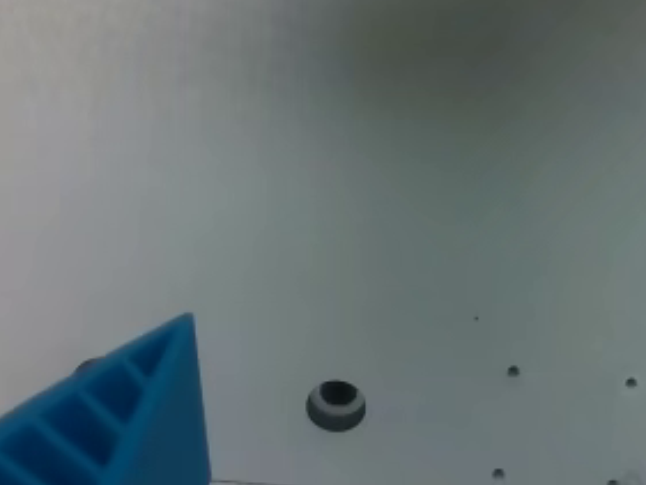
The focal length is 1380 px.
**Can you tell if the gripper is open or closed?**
No, only one finger is clearly in view, so it's hard to say whether the gripper is open or closed.

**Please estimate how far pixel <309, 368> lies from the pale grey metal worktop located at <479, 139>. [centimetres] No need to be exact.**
~9 centimeters

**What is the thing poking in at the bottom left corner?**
It looks like a blue, ribbed, pointed finger of the gripper.

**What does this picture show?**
It shows a close view of a plain, pale grey surface with a larger round hole near the bottom middle, several small holes at the lower right, and a blue ribbed wedge at the lower left.

